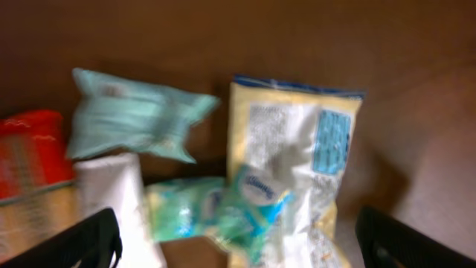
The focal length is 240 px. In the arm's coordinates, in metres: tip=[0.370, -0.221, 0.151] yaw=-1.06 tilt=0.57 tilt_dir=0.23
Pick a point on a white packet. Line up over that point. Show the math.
White packet: pixel (108, 175)
Spot straight below the gripper: (211, 181)
Gap right in the image ≈ -0.092 m
Gap up in the image ≈ 0.007 m
Image right, in the arm's axes = (cos(yaw), sin(yaw)) = (cos(-1.06), sin(-1.06)) = (0.489, -0.872)
Image up, in the arm's axes = (-sin(yaw), cos(yaw)) = (0.872, 0.489)
Move = gap right * image right + gap up * image up = -0.092 * (0.489, -0.872) + 0.007 * (0.872, 0.489) = (-0.039, 0.084) m
New position = tip + move = (0.370, -0.221) + (-0.039, 0.084) = (0.331, -0.137) m
Length of the move = sqrt((-0.039)^2 + 0.084^2) = 0.093 m
Lined up to begin with (within 0.02 m)? 0.093 >= 0.02, so no
